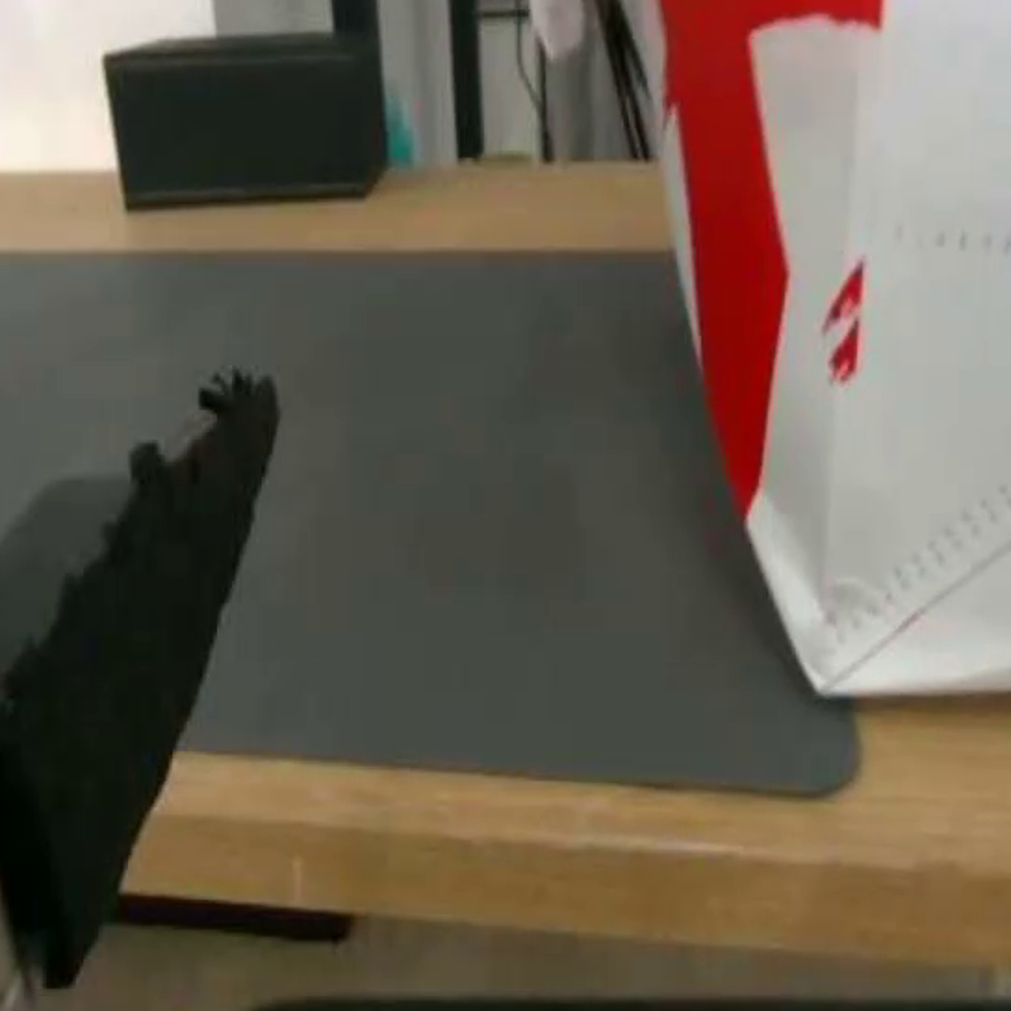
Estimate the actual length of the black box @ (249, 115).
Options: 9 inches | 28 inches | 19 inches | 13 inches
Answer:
9 inches
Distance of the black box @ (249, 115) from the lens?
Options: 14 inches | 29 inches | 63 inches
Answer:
29 inches
